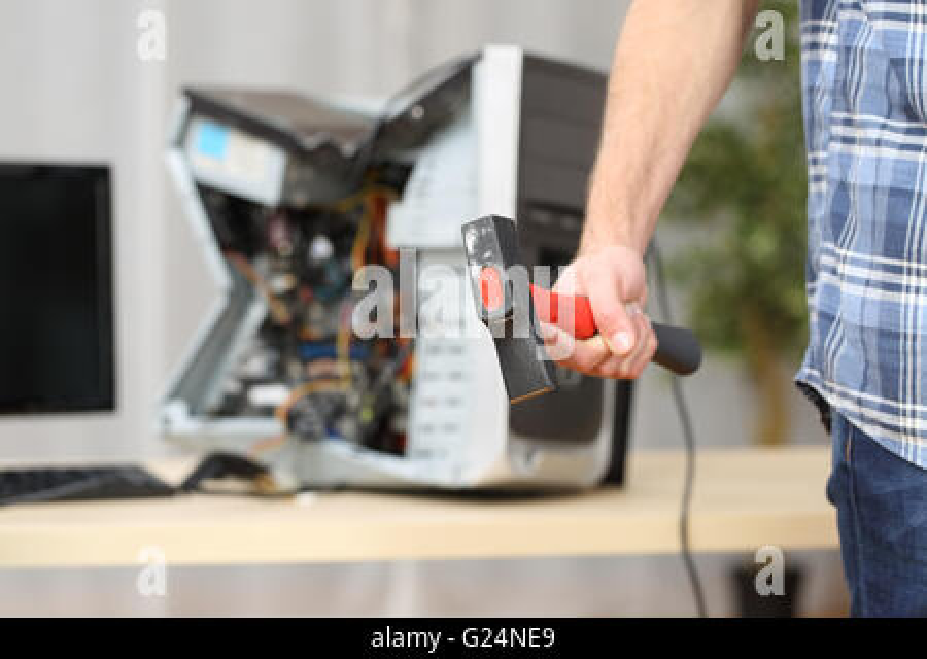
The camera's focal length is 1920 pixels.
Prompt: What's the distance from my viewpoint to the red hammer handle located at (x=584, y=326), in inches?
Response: 51.4 in

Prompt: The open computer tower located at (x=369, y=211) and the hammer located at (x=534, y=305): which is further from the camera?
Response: The open computer tower

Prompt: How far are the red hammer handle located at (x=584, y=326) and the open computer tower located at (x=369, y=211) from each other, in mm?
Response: 879 mm

